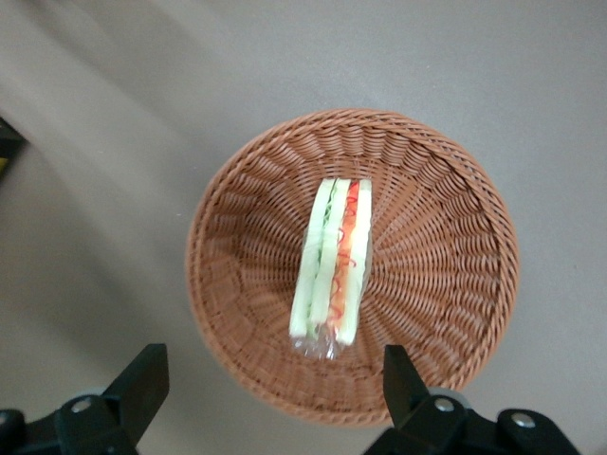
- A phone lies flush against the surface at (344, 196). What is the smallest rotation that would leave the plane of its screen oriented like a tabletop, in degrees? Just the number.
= 49
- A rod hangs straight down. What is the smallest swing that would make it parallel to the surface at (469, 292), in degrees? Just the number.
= 27
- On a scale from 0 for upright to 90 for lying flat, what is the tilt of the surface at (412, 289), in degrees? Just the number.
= 88
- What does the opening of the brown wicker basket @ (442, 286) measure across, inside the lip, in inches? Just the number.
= 11
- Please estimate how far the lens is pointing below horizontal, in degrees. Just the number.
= 79
